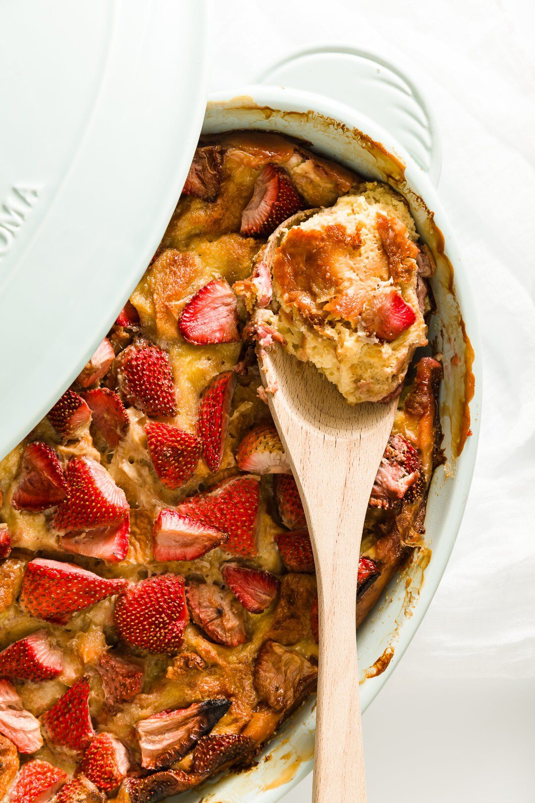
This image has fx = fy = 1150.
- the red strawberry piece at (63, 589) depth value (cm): 43.7
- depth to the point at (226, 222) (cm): 46.4
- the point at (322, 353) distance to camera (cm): 43.8
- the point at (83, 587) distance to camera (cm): 43.7
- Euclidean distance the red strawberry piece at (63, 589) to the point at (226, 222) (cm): 15.8
